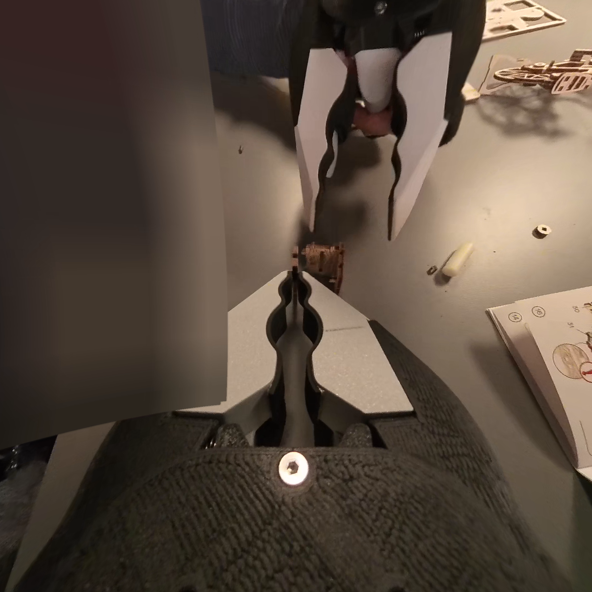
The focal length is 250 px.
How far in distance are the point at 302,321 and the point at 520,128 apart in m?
0.283

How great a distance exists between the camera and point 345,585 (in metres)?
0.037

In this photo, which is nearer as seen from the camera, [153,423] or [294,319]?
[153,423]

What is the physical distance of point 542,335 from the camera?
0.134 metres

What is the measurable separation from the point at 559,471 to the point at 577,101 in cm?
34.2

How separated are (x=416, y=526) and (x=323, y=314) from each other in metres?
0.066

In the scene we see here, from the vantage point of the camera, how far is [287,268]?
0.603 ft

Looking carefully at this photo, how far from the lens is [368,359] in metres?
0.080

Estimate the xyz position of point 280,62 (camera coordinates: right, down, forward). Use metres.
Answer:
(-0.015, -0.222, 0.237)

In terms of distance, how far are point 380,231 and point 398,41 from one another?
107mm

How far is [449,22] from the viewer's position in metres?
0.123

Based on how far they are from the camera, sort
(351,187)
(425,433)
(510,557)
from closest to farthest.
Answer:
(510,557), (425,433), (351,187)

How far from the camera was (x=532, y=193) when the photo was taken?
202 mm

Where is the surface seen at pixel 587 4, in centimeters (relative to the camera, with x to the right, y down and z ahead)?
(39.0, -39.0, 33.2)

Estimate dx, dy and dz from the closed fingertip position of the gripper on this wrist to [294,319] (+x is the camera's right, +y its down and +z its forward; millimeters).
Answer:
(0, 29, 13)

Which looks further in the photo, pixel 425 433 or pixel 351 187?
pixel 351 187

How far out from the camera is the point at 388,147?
9.23 inches

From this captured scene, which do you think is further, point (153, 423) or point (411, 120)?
point (411, 120)

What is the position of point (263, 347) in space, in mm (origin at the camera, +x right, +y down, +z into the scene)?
(-11, 17, 84)

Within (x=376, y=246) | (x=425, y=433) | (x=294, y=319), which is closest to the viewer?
(x=425, y=433)

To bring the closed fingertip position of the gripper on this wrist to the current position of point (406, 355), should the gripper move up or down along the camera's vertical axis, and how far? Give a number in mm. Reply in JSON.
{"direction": "down", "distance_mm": 33}

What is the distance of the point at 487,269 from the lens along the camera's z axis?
175mm

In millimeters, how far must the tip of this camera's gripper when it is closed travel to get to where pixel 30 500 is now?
353

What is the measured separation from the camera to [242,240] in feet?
0.646

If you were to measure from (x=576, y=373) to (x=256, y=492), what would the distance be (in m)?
0.173

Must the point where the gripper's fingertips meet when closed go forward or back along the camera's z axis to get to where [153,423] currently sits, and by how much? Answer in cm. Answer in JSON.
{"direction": "back", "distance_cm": 9.1}

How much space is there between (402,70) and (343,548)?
19.1 cm
